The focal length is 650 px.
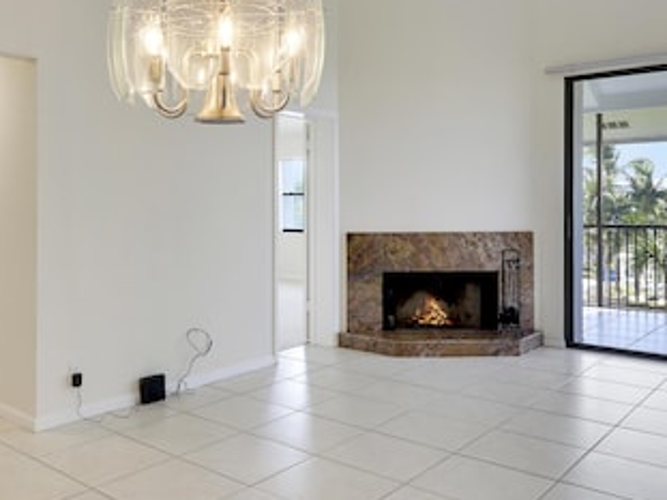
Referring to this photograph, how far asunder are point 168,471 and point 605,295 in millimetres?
5098

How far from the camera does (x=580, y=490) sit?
3350 millimetres

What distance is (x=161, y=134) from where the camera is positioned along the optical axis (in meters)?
4.37

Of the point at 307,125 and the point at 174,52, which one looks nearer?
the point at 174,52

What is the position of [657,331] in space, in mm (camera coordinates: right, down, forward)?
(3000, 753, 6744)

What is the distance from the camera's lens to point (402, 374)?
5.35 metres

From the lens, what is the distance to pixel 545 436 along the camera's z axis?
13.4ft

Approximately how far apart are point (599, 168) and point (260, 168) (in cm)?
328

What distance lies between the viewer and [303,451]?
364 centimetres

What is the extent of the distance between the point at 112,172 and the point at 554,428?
3169 mm

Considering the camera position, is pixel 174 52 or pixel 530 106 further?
pixel 530 106

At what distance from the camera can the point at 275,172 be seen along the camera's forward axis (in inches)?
210

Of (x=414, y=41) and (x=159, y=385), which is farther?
(x=414, y=41)

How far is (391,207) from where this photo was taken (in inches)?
247

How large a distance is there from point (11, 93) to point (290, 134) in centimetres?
585

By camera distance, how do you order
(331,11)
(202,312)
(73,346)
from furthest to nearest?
(331,11)
(202,312)
(73,346)

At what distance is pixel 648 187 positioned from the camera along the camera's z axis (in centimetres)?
628

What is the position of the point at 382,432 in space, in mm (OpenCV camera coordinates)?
(265, 1076, 4006)

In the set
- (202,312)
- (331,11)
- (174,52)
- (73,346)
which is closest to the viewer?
(174,52)

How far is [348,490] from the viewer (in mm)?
3186

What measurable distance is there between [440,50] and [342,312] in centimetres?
260

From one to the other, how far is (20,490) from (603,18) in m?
5.79

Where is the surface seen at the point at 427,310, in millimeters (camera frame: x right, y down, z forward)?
(869, 570, 6562)
